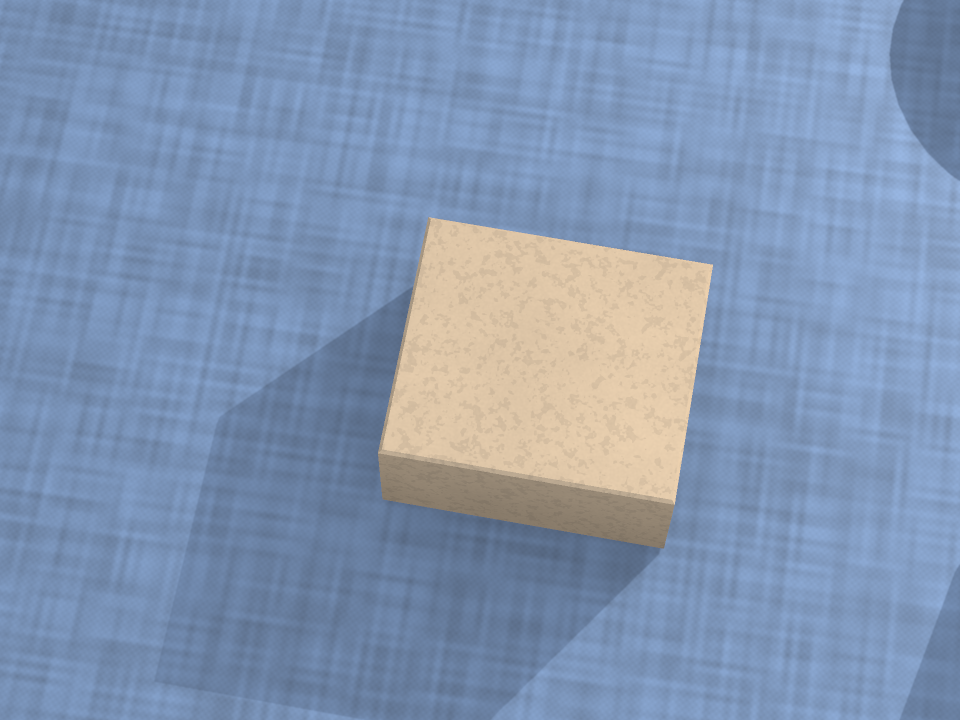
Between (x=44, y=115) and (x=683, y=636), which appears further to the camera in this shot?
(x=44, y=115)

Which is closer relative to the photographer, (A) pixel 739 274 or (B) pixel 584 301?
(B) pixel 584 301

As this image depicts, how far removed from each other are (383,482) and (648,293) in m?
0.08

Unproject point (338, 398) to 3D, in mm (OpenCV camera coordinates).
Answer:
(-35, 10, 587)

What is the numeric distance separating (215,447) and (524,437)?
0.08 meters

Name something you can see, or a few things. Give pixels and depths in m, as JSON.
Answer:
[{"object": "box", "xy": [544, 382], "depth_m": 0.553}]

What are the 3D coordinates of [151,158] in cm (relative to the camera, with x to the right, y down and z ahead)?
(-8.5, -5.2, 61.3)

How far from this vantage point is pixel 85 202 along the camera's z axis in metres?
0.61

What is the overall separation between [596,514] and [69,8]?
0.20m

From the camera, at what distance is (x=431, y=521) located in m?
0.57

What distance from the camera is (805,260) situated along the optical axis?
60.3cm

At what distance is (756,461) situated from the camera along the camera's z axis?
0.58 meters

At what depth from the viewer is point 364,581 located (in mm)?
569

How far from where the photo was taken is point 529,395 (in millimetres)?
551

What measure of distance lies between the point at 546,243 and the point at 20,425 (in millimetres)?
138

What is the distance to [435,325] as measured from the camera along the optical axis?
0.56 metres

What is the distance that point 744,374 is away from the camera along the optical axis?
1.937 feet
